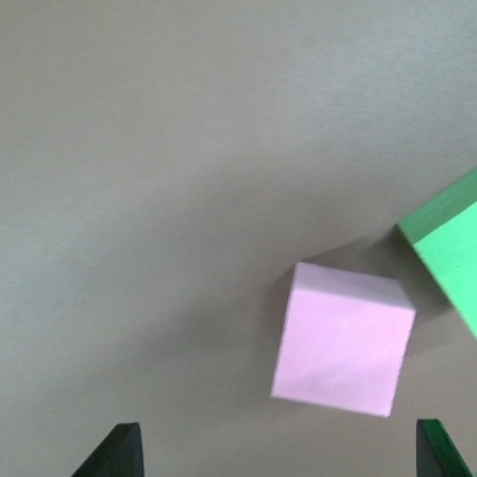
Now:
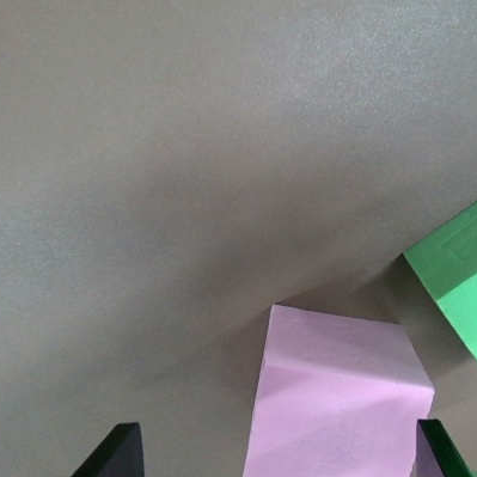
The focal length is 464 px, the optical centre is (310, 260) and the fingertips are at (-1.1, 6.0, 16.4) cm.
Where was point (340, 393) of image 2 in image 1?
[347, 312]
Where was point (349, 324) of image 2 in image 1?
[356, 276]
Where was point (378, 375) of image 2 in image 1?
[374, 301]
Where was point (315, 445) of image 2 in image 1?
[328, 351]
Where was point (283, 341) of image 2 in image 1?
[306, 279]
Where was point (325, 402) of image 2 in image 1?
[337, 318]
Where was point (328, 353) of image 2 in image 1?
[339, 287]
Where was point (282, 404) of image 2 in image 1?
[305, 319]
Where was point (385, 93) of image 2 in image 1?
[384, 102]
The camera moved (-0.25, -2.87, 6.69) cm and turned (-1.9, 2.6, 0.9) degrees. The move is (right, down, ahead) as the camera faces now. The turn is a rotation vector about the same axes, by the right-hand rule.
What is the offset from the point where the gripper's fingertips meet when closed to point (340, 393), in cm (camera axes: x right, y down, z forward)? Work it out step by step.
Match in image 1: (347, 312)
Lens distortion: small
With the camera's turn undone = (347, 312) rotated by (1.9, -2.6, -0.9) degrees = (326, 296)
Shift in y = 296 - 393 = -97 px
Pixels from centre = 296 - 260 = 36 px
Depth = (focal length · move down - pixels from centre · move ahead) / shift = (464 · (-2.87) - 36 · 6.69) / (-97) = (-1331.68 - 240.84) / (-97) = -1572.52 / (-97) = 16.2 cm
Right of the camera = (x - centre x) · depth / focal length = (340 - 310) · 16.2 / 464 = 1.0 cm
Down from the camera = (y - centre y) · depth / focal length = (393 - 260) · 16.2 / 464 = 4.6 cm
From the fingertips = (right, down, depth) - fingertips = (1.0, 4.6, 16.2) - (-1.1, 6.0, 16.4) = (2.1, -1.4, -0.2) cm
Between the fingers? maybe
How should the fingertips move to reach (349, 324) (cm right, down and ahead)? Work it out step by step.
Match in image 1: (356, 276)
Lens distortion: small
With the camera's turn undone = (356, 276) rotated by (1.9, -2.6, -0.9) degrees = (335, 260)
Shift in y = 260 - 324 = -64 px
Pixels from centre = 260 - 260 = 0 px
Depth = (focal length · move down - pixels from centre · move ahead) / shift = (464 · (-2.87) - 0 · 6.69) / (-64) = (-1331.68 - 0) / (-64) = -1331.68 / (-64) = 20.8 cm
Right of the camera = (x - centre x) · depth / focal length = (349 - 310) · 20.8 / 464 = 1.7 cm
Down from the camera = (y - centre y) · depth / focal length = (324 - 260) · 20.8 / 464 = 2.9 cm
From the fingertips = (right, down, depth) - fingertips = (1.7, 2.9, 20.8) - (-1.1, 6.0, 16.4) = (2.8, -3.1, 4.4) cm
Between the fingers? no
